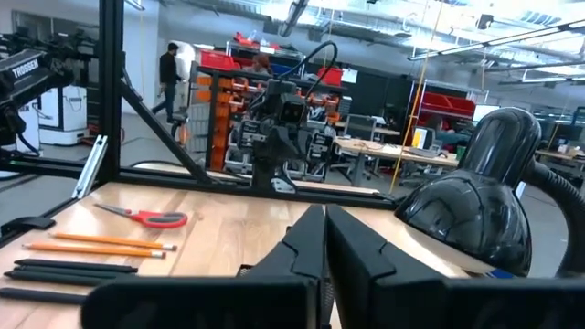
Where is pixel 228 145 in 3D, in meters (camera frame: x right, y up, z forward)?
(-0.552, 0.169, 2.487)

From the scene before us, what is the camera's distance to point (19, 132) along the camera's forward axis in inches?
25.38

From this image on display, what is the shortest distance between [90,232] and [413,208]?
1.555ft

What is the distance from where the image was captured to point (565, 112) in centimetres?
440.8

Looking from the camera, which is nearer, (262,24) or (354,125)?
(354,125)

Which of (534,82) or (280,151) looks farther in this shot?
(534,82)

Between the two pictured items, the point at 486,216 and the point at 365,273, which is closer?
the point at 365,273

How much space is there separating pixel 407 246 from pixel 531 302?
60.0 centimetres

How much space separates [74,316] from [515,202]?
0.458m

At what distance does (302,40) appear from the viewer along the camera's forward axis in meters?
4.800

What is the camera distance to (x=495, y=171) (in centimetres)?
28.9

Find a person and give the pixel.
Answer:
(169, 75)

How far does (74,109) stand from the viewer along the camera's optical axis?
3.346 metres

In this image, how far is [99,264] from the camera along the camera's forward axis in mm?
380

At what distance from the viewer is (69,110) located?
3.287m

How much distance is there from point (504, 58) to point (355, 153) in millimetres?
3841

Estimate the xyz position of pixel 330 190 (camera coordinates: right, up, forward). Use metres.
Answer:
(0.098, -0.066, 0.796)

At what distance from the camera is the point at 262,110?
610mm
